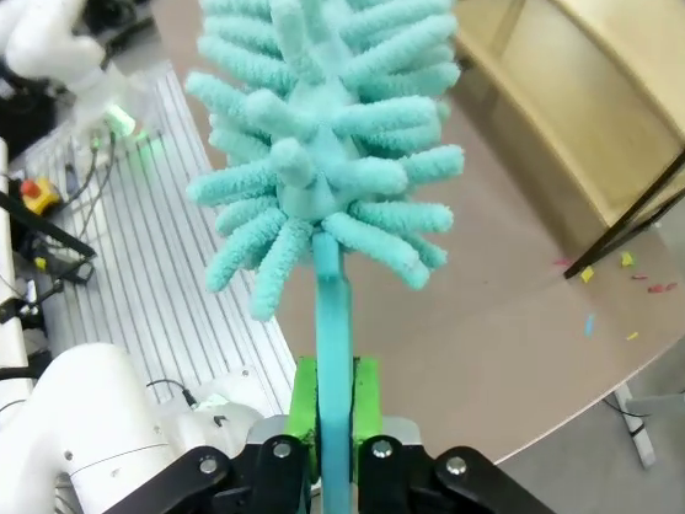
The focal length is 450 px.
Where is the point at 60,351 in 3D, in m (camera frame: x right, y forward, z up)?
(-0.590, 0.789, -0.192)

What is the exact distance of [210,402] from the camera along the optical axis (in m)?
0.701

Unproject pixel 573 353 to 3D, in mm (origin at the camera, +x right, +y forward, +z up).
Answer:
(320, 547, -129)

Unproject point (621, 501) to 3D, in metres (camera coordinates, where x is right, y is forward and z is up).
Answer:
(1.056, 1.245, -0.886)

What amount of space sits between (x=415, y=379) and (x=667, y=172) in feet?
1.298

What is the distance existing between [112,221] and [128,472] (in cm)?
68.5

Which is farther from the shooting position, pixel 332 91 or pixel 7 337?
pixel 7 337

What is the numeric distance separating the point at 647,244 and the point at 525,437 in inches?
13.89

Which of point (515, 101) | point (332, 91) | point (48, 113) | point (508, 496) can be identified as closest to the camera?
point (508, 496)

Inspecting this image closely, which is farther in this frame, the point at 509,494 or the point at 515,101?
the point at 515,101

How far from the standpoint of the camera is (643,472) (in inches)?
49.84

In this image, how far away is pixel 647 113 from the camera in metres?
0.472

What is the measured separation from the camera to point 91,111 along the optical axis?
85.2 cm

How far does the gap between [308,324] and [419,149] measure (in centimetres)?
51.2

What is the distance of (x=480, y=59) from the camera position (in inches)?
20.97

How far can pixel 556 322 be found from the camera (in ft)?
1.852

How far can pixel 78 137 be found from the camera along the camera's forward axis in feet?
2.899

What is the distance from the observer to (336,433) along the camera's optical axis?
0.119m

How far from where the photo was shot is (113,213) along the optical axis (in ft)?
2.885

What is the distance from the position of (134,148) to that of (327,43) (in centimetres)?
96.9

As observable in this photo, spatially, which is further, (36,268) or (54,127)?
(54,127)

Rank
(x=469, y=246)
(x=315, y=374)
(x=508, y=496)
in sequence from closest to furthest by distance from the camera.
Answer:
(x=508, y=496) < (x=315, y=374) < (x=469, y=246)

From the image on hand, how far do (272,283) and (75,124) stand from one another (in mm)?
1012
